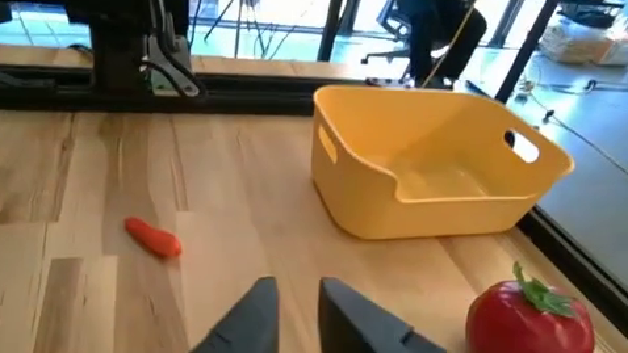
The left-right offset of the yellow basket at (422, 175) with respect to the end effector is 6.0 inches right.
The gripper's remaining advance to be level with the yellow basket at (422, 175) is 13.4 inches.
Along the gripper's own axes, the red fruit at (530, 327) is offset from the fingertips by 5.4 inches right, 3.2 inches down and 4.1 inches forward.
